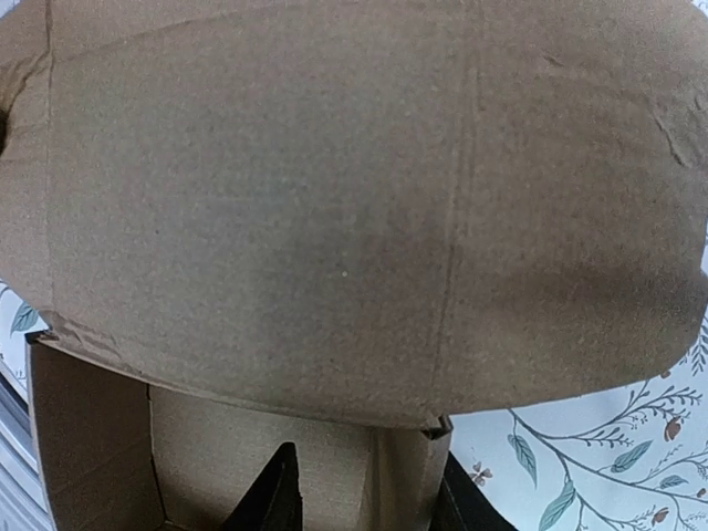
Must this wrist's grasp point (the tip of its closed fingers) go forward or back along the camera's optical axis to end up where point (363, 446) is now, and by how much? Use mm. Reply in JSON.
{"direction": "forward", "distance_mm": 32}

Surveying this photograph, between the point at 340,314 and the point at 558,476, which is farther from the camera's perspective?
the point at 558,476

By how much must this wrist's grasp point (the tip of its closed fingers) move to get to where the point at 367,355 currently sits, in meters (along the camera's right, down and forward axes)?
(0.001, -0.036, -0.027)

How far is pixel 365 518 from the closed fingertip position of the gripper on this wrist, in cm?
5.4

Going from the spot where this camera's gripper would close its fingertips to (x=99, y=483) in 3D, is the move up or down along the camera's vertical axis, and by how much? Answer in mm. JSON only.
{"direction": "down", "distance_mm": 28}

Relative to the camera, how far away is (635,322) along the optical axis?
0.061m

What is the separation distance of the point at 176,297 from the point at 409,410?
0.051 metres

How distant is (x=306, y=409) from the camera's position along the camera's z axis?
70 mm

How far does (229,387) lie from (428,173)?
0.056 meters

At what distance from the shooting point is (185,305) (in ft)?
0.230

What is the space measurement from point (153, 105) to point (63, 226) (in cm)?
3.9

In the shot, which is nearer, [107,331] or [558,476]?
[107,331]

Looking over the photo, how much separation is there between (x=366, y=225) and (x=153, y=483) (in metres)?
0.153

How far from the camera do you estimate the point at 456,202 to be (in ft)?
0.201

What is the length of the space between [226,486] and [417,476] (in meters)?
0.099

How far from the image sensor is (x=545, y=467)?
0.126m

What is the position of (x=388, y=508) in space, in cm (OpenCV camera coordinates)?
(1.0, 7.4, 9.8)

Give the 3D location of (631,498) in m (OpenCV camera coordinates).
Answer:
(0.132, 0.113, 0.123)

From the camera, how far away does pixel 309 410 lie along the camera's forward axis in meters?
0.070

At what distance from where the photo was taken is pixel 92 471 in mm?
96

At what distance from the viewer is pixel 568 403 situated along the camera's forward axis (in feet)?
0.409

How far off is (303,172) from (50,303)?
0.260ft

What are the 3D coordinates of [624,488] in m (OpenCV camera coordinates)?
(0.126, 0.105, 0.123)

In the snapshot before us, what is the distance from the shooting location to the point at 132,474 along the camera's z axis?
117 millimetres
